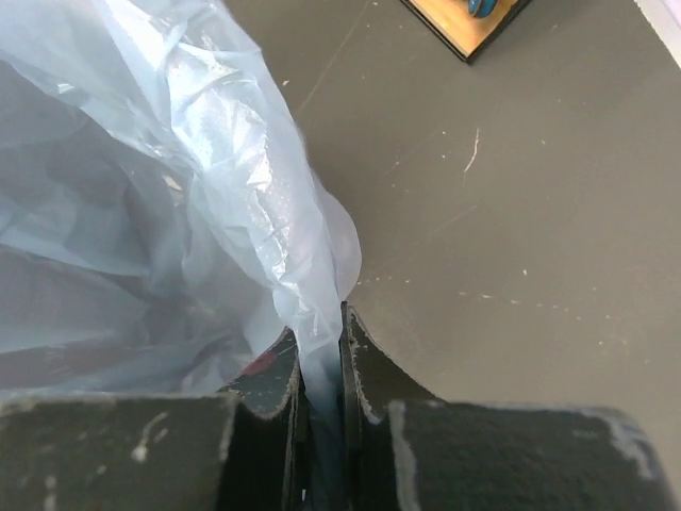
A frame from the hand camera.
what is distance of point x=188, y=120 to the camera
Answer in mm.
127mm.

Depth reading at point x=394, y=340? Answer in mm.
385mm.

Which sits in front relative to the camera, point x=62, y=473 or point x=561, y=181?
Point x=62, y=473.

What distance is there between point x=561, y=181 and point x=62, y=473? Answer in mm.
427mm.

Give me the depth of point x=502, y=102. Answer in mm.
377mm.

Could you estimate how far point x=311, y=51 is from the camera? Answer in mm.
370mm.

